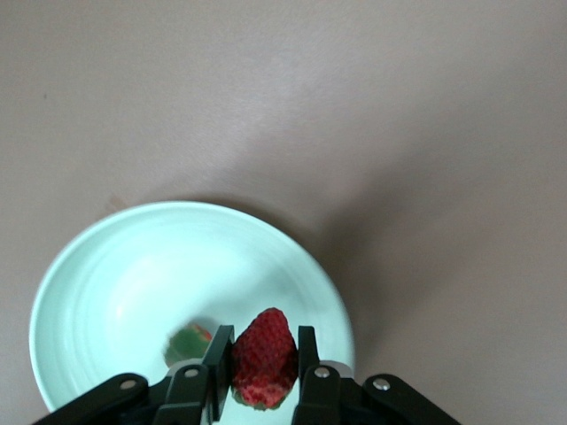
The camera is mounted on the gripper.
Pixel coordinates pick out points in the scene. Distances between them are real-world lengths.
how far the spot at x=75, y=197 from the spot at x=75, y=146
A rough figure will do. Don't use digits. three centimetres
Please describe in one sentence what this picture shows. A black gripper holds a red strawberry over a pale mint-green plate, on which another red and green object is partly visible behind the gripper.
Which is farther from the spot the photo was taken from, the strawberry @ x=263, y=358 or the plate @ x=116, y=274? the plate
Checking: how far is the spot at x=426, y=391 from my camera right now? A rough figure will do. Don't use digits. twenty-four centimetres
camera to the spot at x=309, y=311 distance pls
A rough figure will do. Don't use digits. twenty-two centimetres
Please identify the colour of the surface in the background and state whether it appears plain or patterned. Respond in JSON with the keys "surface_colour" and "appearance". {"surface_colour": "greyish beige", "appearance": "plain"}
